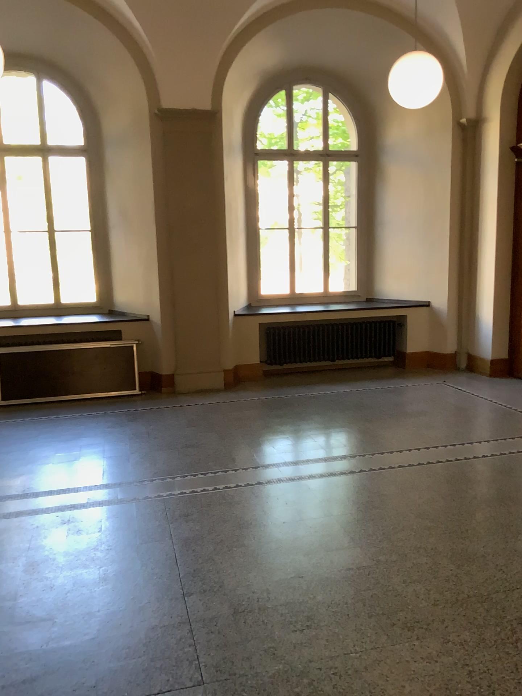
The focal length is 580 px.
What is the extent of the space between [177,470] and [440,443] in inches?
86.1

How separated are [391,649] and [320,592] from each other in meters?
0.47

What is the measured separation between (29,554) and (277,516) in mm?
1442

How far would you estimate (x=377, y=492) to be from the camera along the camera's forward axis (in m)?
3.92

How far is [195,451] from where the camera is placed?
4.87 metres

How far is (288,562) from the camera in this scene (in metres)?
3.05

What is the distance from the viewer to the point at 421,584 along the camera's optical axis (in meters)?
2.83

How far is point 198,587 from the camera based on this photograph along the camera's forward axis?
2852 millimetres

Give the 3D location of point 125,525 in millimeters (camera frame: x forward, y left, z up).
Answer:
(3539, 824, -1127)

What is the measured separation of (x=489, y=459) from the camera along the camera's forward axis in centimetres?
442

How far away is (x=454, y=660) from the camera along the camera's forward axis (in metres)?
2.31

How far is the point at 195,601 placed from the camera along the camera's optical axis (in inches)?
108

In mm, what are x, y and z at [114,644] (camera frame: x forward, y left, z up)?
(2449, 616, -1286)

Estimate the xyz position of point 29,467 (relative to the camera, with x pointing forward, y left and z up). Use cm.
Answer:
(448, 178, -99)

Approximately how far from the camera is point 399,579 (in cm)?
288
